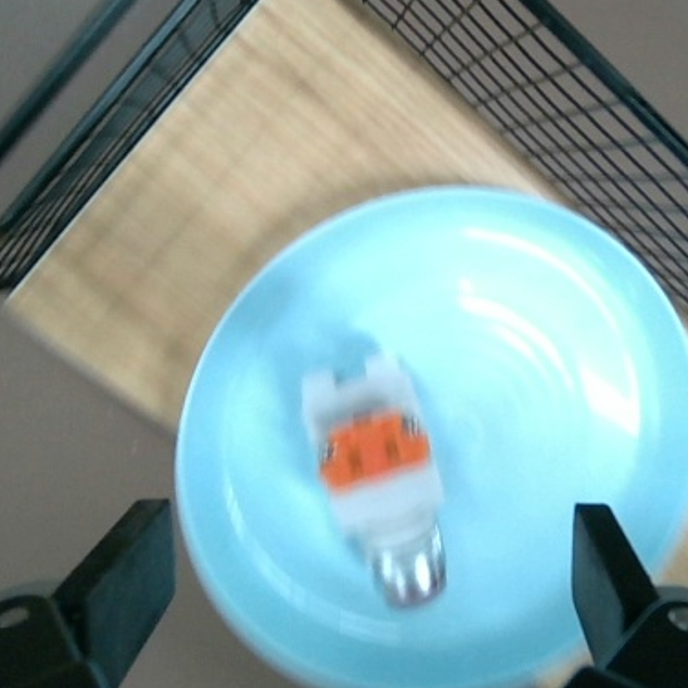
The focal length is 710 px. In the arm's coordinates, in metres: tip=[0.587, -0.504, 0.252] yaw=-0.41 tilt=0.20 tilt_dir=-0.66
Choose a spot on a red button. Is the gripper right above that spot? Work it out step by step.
Red button: at (372, 462)
Where the gripper would land: (348, 454)
Offset right in the picture: about 0.008 m
Offset up in the picture: about -0.003 m
Picture right, in the arm's axes = (cos(yaw), sin(yaw)) = (cos(-0.41), sin(-0.41)) = (0.917, -0.399)
Picture up, in the arm's axes = (-sin(yaw), cos(yaw)) = (0.399, 0.917)
Move = offset right * picture right + offset up * picture up = 0.008 * (0.917, -0.399) + (-0.003) * (0.399, 0.917) = (0.006, -0.006) m
Target = tip + move = (0.587, -0.504) + (0.006, -0.006) = (0.593, -0.510) m
Distance to move = sqrt(0.006^2 + (-0.006)^2) = 0.008 m
Lined up (within 0.02 m)? 0.008 < 0.02, so yes
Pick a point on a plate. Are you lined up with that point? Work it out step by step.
Plate: at (559, 381)
Where the gripper would land: (348, 454)
Offset right in the picture: about 0.082 m
Offset up in the picture: about 0.008 m
Picture right, in the arm's axes = (cos(yaw), sin(yaw)) = (cos(-0.41), sin(-0.41)) = (0.917, -0.399)
Picture up, in the arm's axes = (-sin(yaw), cos(yaw)) = (0.399, 0.917)
Move = offset right * picture right + offset up * picture up = 0.082 * (0.917, -0.399) + 0.008 * (0.399, 0.917) = (0.078, -0.025) m
Target = tip + move = (0.587, -0.504) + (0.078, -0.025) = (0.665, -0.529) m
Distance to move = sqrt(0.078^2 + (-0.025)^2) = 0.082 m
Lined up (within 0.02 m)? 0.082 >= 0.02, so no
